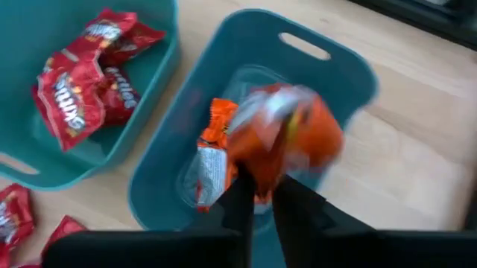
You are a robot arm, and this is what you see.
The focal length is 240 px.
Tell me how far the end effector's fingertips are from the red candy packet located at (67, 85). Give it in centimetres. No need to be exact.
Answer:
20
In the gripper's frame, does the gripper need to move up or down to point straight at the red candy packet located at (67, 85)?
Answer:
up
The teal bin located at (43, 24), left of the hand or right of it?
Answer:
left
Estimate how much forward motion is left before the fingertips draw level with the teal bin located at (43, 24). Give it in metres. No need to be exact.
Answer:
0.17
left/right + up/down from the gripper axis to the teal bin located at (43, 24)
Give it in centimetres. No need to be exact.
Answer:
left by 21; up by 7
